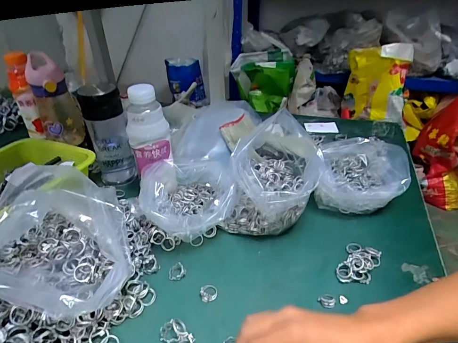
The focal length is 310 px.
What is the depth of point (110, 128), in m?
0.54
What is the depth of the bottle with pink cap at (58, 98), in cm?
68.5
